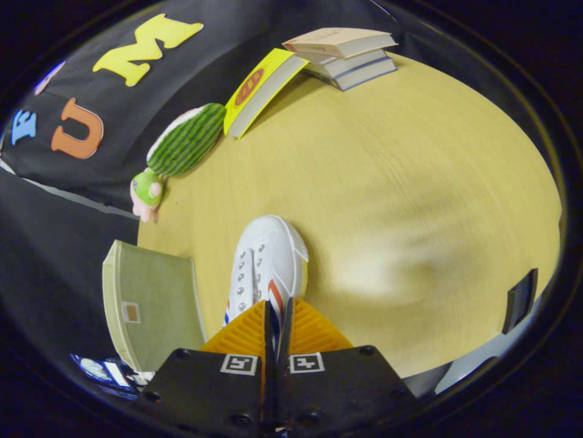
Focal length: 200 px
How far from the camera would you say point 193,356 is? Roughly 5.6 centimetres
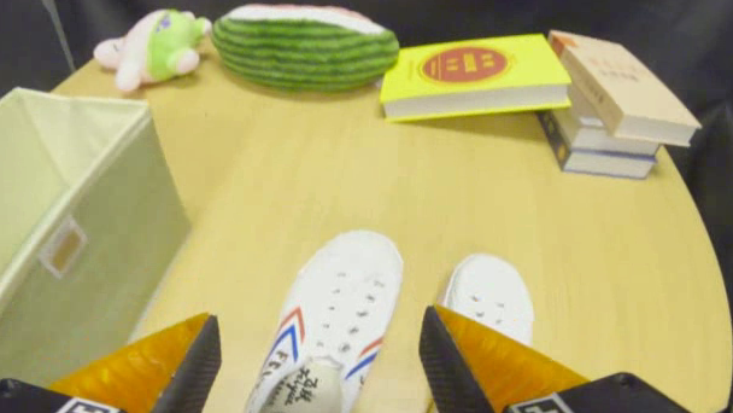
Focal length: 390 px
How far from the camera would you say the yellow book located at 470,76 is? Roughly 50.4 centimetres
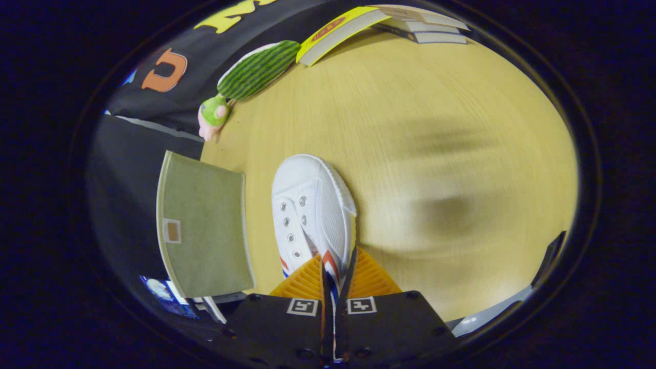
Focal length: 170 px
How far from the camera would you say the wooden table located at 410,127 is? Roughly 15.6 centimetres
